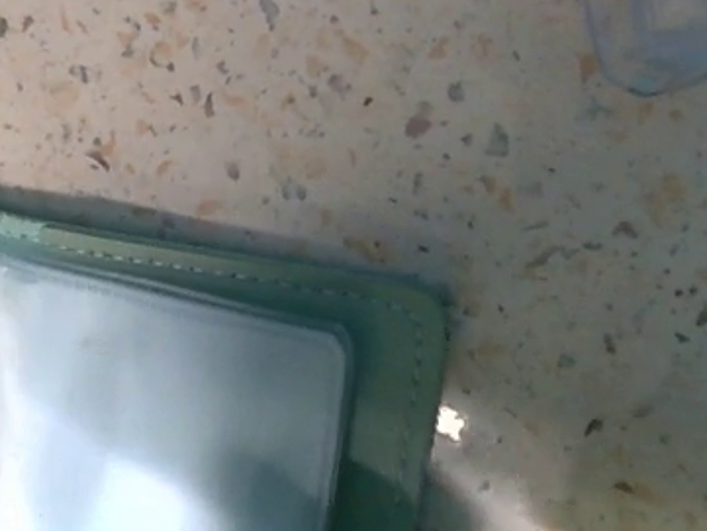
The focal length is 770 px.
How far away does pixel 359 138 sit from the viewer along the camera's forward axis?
0.322ft

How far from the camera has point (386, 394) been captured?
0.105 m

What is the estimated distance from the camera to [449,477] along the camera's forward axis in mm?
106

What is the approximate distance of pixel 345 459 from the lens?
0.358 feet

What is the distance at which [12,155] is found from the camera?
0.368ft

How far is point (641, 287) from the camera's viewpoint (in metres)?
0.094

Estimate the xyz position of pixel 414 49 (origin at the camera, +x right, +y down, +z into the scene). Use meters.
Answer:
(0.007, -0.026, 0.094)

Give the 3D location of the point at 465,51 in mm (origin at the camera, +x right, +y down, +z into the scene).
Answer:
(13, -25, 92)

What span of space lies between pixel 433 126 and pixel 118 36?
45mm

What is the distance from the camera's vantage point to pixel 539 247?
96 mm

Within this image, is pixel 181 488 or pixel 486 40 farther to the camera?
pixel 181 488

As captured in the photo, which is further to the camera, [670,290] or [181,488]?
[181,488]

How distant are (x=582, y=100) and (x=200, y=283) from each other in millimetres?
55

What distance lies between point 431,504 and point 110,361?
2.04 inches

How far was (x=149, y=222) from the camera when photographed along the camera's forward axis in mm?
109

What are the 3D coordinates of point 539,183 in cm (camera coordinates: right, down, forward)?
(2.2, -1.0, 9.4)

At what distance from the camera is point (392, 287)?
3.98 inches
